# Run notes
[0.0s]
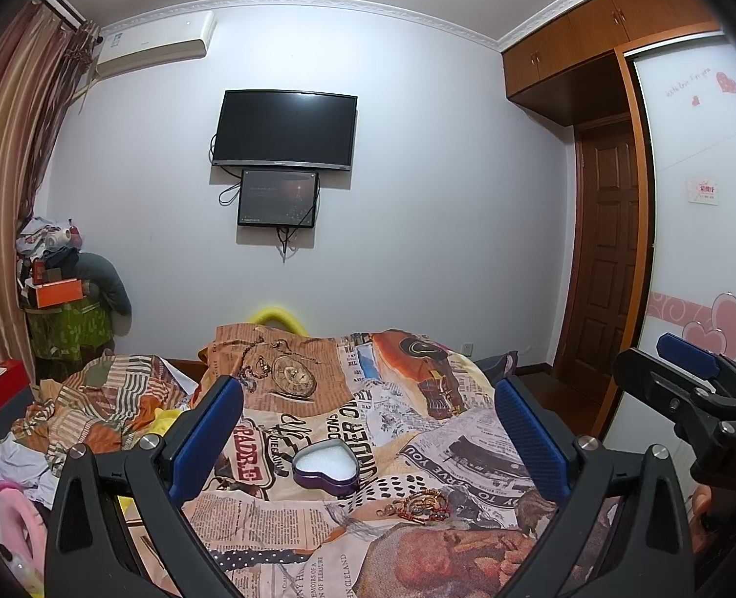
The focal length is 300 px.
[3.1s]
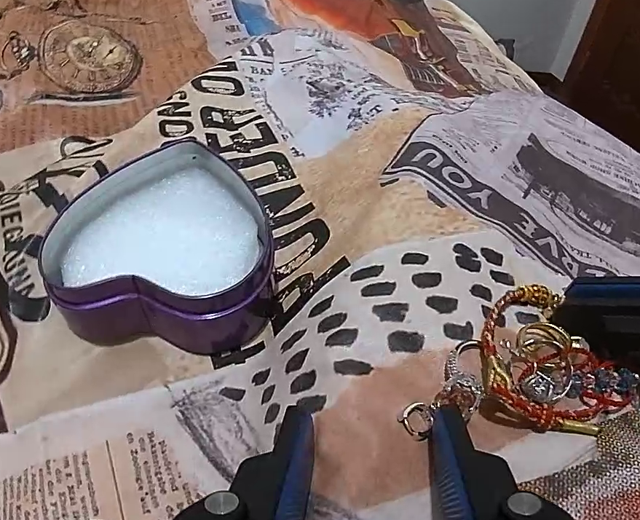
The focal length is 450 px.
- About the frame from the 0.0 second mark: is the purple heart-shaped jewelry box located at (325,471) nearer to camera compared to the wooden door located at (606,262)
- Yes
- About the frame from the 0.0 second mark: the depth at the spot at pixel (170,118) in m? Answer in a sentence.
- The depth of the spot at pixel (170,118) is 1.20 m.
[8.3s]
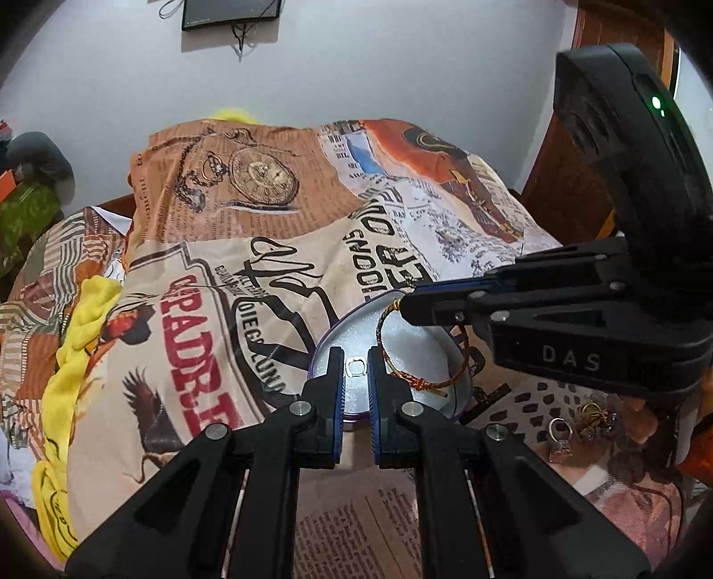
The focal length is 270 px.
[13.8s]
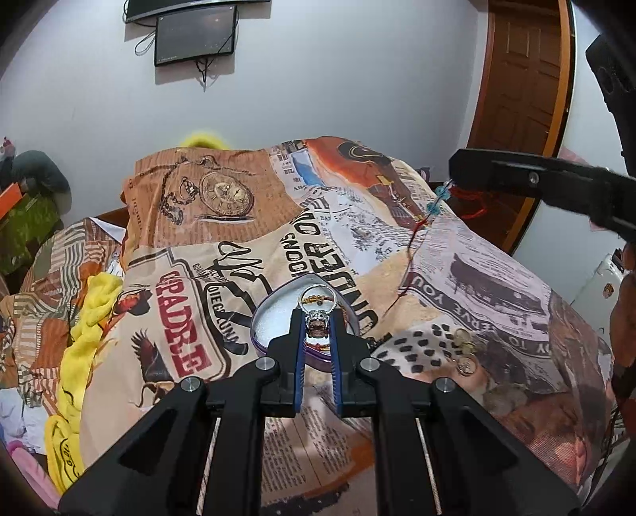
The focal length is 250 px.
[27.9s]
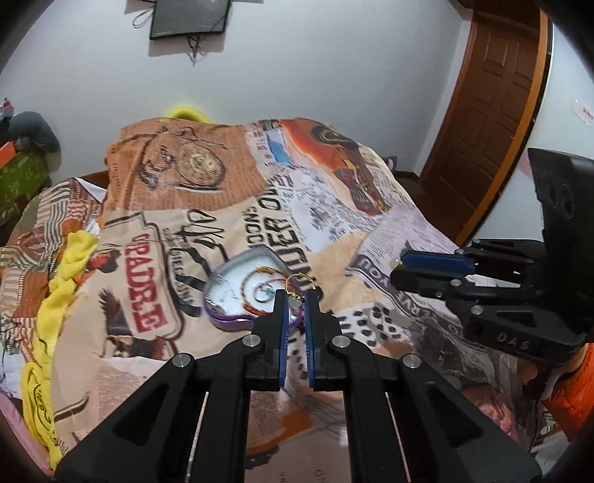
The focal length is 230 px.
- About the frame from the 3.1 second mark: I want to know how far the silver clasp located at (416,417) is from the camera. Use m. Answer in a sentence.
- The silver clasp located at (416,417) lies at roughly 0.12 m from the camera.
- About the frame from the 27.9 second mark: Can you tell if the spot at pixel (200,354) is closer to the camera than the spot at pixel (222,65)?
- Yes
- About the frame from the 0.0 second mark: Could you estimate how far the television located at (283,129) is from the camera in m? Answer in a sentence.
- The television located at (283,129) lies at roughly 1.32 m from the camera.
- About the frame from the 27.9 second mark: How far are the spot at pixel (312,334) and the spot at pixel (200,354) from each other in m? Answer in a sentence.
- The spot at pixel (312,334) and the spot at pixel (200,354) are 0.17 m apart.
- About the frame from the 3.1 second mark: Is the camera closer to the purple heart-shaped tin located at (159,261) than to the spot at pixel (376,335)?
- No
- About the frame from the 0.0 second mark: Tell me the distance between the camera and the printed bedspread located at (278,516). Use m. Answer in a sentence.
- Measured from the camera, the printed bedspread located at (278,516) is 0.30 m away.
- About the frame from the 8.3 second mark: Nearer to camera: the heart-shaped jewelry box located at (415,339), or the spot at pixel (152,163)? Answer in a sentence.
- In the comparison between the heart-shaped jewelry box located at (415,339) and the spot at pixel (152,163), the closer to the camera is the heart-shaped jewelry box located at (415,339).
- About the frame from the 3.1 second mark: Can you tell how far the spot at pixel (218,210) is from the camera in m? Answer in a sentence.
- Measured from the camera, the spot at pixel (218,210) is 0.19 m away.
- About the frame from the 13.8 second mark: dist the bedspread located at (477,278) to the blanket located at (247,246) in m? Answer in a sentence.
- The bedspread located at (477,278) and the blanket located at (247,246) are 0.38 m apart.
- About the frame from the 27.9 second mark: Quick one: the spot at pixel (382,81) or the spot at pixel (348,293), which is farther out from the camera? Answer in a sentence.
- Comparing the spot at pixel (348,293) with the spot at pixel (382,81), the object at greater depth is the spot at pixel (382,81).
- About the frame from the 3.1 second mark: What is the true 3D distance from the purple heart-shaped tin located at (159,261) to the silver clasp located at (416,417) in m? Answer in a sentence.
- Between the purple heart-shaped tin located at (159,261) and the silver clasp located at (416,417), the distance is 0.12 m.
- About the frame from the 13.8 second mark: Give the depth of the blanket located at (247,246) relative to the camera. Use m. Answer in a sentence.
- The picture puts the blanket located at (247,246) at a depth of 0.42 m.
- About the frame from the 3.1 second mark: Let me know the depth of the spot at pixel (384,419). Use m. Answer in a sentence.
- Looking through the camera, the spot at pixel (384,419) is about 0.12 m away.
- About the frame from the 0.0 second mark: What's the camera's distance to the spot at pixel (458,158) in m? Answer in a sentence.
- In camera coordinates, the spot at pixel (458,158) has a depth of 1.64 m.
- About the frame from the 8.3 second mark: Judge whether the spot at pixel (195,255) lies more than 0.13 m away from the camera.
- Yes
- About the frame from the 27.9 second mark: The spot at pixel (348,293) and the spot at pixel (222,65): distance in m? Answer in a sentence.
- The straight-line distance between the spot at pixel (348,293) and the spot at pixel (222,65) is 1.31 m.
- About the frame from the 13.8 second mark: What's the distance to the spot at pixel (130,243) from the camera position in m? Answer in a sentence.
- As far as I can tell, the spot at pixel (130,243) is 0.42 m from the camera.
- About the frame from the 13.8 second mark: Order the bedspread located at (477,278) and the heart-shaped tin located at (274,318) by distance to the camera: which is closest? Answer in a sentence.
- Weighing the bedspread located at (477,278) against the heart-shaped tin located at (274,318) for camera distance, the nearer is the heart-shaped tin.
